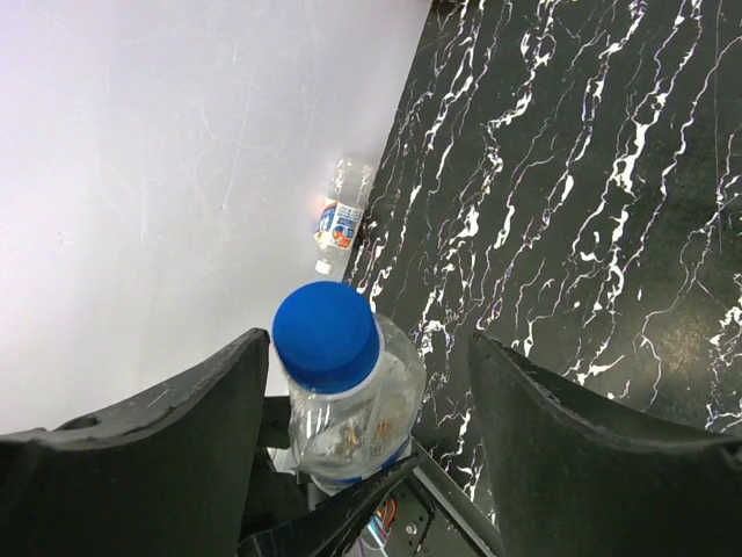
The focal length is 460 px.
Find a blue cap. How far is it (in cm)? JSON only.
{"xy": [326, 333], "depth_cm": 12.6}
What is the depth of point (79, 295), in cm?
63.5
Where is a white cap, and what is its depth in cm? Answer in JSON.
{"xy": [322, 267], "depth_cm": 77.3}
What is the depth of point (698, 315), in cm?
36.4
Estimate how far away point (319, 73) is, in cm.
68.0
